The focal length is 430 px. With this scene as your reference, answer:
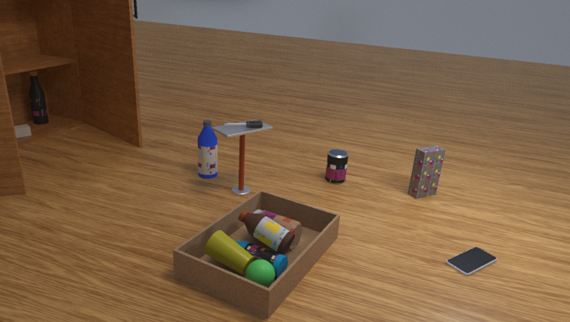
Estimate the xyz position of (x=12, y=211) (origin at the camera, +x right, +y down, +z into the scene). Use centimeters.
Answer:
(-78.7, 14.7, 124.1)

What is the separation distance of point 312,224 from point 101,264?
0.563m

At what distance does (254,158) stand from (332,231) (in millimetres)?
645

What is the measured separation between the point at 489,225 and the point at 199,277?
0.911 metres

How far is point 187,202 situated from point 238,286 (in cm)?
49.8

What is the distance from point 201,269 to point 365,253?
0.446 meters

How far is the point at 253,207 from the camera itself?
50.13 inches

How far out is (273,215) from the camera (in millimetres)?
1149

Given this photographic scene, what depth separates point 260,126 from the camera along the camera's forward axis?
4.431 feet

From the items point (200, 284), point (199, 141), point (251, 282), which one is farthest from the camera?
point (199, 141)

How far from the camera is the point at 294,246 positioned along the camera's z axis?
44.63 inches

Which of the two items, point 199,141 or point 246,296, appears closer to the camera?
point 246,296

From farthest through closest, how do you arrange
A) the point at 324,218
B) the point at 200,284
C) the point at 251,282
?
the point at 324,218, the point at 200,284, the point at 251,282

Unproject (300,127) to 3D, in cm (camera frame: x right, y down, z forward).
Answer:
(7.5, -16.4, 212.3)

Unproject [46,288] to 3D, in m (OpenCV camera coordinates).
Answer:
(-0.529, 0.283, 0.955)

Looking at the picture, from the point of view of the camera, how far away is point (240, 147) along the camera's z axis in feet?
4.522

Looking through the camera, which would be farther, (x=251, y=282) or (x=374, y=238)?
(x=374, y=238)

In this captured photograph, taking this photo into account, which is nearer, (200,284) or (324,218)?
(200,284)

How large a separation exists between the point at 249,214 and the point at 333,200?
0.433m

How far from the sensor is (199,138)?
147.7cm

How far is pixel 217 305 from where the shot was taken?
0.937 meters

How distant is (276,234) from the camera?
103.3cm

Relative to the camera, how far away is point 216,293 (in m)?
0.963
